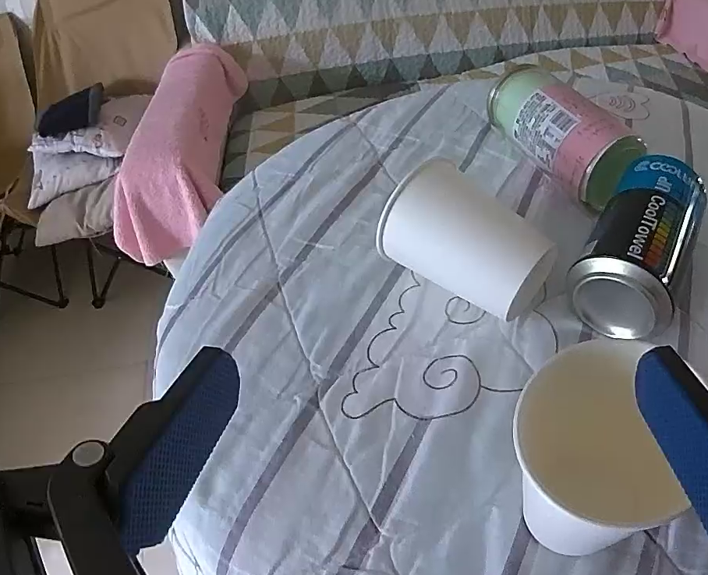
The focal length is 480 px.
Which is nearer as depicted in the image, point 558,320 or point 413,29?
point 558,320

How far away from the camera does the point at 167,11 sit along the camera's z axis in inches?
44.77

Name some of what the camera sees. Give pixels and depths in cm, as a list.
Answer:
- round table (302, 487): 22.7 cm
- white paper cup (589, 448): 13.3 cm

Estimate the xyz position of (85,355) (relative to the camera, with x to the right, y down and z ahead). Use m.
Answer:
(-0.803, 0.228, 1.265)

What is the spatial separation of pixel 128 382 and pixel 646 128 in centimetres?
127.2

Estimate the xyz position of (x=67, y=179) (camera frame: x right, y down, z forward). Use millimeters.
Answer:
(-771, -246, 1089)

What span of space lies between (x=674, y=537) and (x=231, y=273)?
1.023 feet

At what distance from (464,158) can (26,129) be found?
1.543 m

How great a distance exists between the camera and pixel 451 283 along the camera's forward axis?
0.261 m

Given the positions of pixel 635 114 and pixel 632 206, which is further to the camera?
pixel 635 114

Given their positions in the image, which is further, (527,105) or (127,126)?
(127,126)

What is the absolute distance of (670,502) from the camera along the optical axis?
11.1cm

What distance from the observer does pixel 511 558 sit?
0.600 feet

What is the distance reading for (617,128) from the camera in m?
0.275

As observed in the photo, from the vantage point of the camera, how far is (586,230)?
304 mm

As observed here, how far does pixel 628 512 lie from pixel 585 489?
1.6 cm

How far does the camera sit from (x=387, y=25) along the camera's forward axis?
1.163m

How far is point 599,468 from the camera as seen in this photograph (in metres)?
0.127
